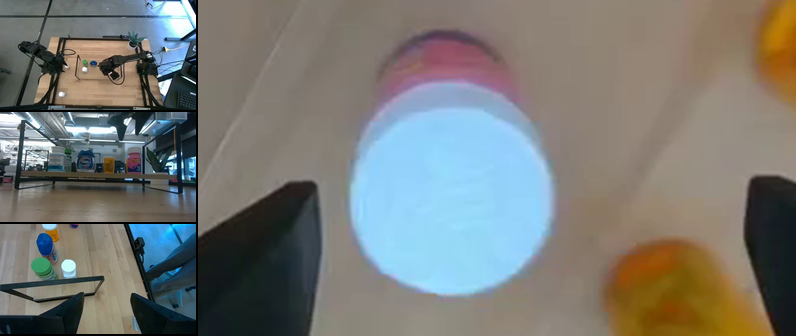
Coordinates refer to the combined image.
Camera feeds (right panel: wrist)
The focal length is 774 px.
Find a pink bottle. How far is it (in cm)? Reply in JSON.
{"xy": [454, 189], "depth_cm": 14.6}
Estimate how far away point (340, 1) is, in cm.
21.6
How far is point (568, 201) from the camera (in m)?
0.234
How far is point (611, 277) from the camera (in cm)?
24.0
